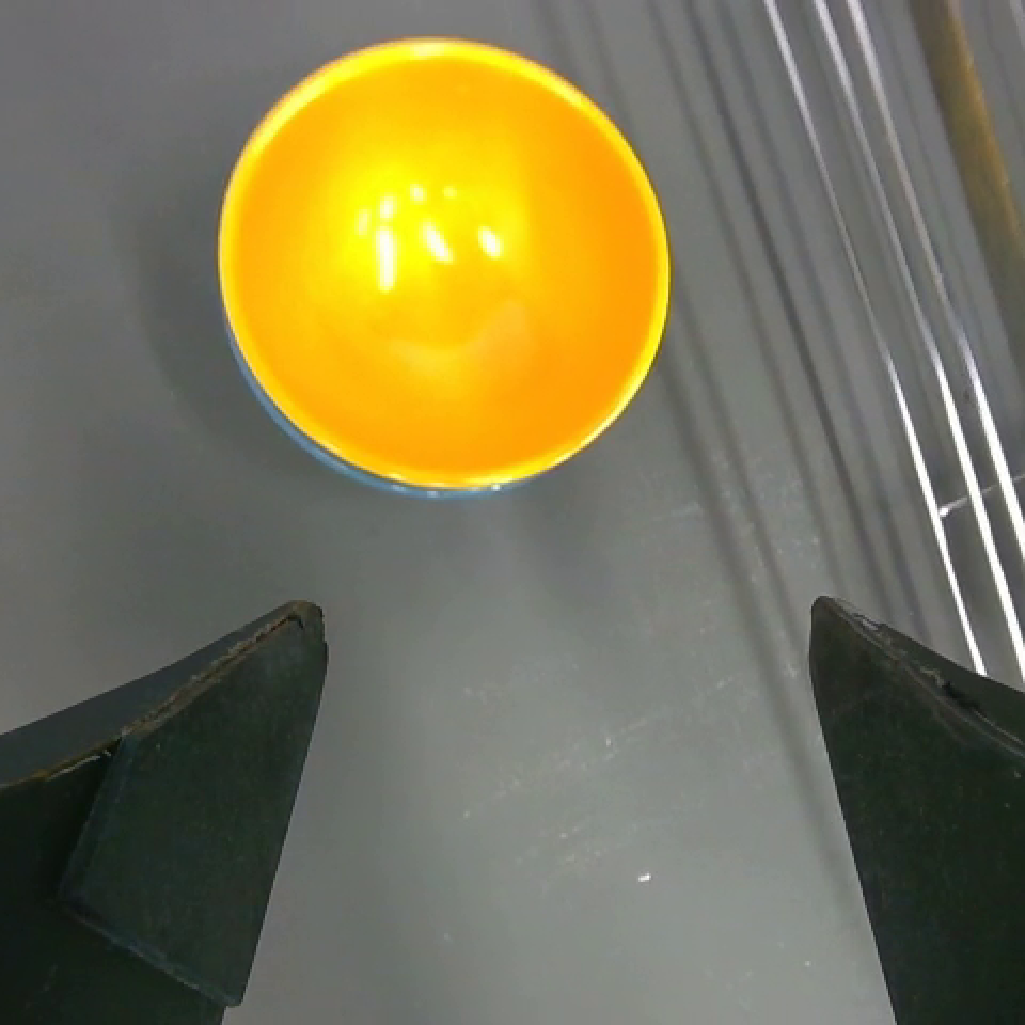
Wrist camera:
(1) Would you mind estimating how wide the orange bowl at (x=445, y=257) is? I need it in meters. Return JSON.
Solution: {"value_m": 0.110}
